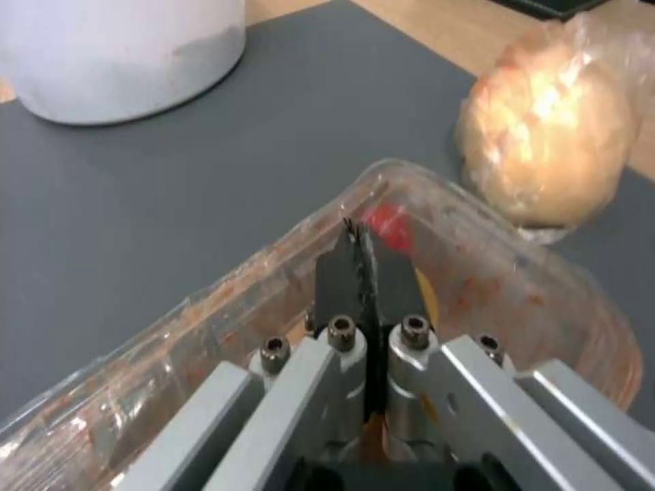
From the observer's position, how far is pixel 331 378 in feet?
0.26

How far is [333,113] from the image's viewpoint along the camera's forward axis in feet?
0.77

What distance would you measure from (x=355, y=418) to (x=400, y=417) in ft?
0.04

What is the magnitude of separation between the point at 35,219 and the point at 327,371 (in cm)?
21.2

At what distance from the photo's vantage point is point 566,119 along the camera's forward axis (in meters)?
0.14

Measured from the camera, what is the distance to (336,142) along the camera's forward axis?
0.21 metres

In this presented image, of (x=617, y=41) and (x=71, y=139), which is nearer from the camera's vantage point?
(x=617, y=41)

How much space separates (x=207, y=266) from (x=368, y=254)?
8.7 centimetres

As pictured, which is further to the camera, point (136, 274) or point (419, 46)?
point (419, 46)

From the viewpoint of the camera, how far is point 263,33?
1.047ft

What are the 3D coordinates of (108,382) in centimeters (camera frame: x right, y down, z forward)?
(-9.0, 4.2, 13.5)

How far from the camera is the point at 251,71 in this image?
277 mm

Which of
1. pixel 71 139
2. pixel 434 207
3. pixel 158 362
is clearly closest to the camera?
pixel 158 362

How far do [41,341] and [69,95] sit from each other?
13.9 centimetres

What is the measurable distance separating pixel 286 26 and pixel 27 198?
234 mm

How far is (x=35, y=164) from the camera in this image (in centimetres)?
22.7

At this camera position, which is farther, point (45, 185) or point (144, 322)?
point (45, 185)

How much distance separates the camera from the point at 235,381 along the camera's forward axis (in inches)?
2.89

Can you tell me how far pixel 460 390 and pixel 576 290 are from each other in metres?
0.10

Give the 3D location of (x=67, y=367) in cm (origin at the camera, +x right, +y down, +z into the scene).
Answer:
(-11.2, 3.8, 14.1)

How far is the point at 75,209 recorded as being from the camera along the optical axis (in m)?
0.20

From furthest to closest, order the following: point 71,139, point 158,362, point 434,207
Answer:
point 71,139
point 434,207
point 158,362

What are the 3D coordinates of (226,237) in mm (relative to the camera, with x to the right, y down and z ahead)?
(-54, -4, 176)
